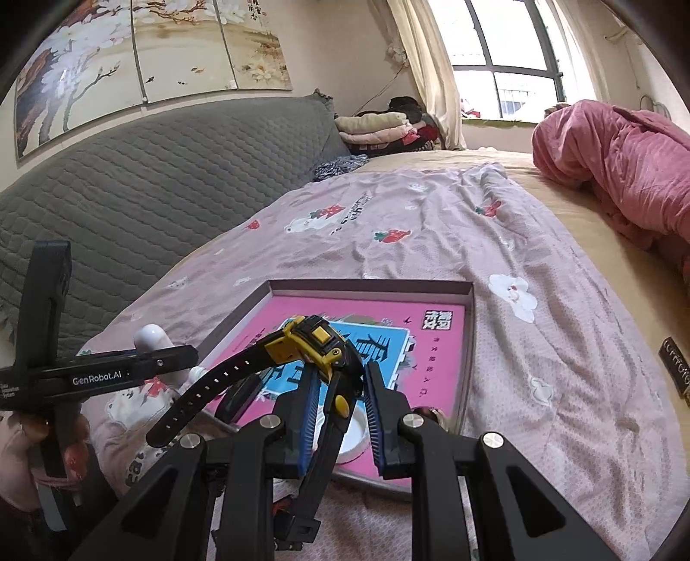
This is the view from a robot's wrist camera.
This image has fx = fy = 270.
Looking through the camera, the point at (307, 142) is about 131 centimetres away.
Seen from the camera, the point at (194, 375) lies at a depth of 26 centimetres.
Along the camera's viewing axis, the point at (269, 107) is 107 centimetres out.
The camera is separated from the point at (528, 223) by 37 centimetres.
